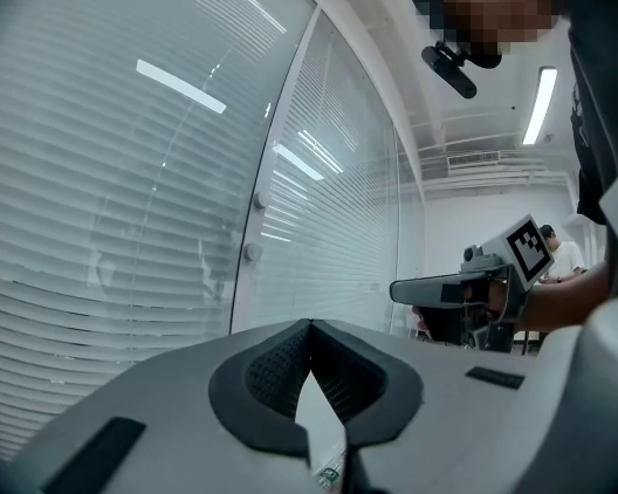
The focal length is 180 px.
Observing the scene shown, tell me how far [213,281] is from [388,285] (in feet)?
3.23

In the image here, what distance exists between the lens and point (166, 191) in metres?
0.21

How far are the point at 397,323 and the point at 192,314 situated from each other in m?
1.44

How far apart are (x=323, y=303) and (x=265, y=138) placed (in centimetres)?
46.0

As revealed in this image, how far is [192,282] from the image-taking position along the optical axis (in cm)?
24.6

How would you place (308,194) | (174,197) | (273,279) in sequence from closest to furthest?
(174,197) → (273,279) → (308,194)

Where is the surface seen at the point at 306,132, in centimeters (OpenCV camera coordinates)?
(-0.8, -31.5, 43.1)

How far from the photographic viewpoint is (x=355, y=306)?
0.68 metres

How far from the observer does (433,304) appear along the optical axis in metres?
0.16

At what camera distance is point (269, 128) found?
333mm

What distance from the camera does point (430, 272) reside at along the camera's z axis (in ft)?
9.21

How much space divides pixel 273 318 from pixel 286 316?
38 millimetres

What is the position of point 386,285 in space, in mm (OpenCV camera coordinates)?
(457, 228, 987)

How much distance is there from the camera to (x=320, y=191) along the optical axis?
48.6cm

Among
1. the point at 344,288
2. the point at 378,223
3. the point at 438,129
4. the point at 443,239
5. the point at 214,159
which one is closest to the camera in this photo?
the point at 214,159

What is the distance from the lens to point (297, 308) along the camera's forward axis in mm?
430

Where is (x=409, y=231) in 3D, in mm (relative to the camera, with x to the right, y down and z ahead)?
(932, -138, 1512)

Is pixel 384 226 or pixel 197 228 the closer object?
pixel 197 228

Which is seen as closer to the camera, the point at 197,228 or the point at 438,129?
the point at 197,228

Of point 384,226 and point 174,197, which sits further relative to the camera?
point 384,226

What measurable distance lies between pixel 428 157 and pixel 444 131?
68.0 centimetres

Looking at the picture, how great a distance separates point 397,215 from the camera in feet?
3.80

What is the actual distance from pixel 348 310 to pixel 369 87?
4.517ft
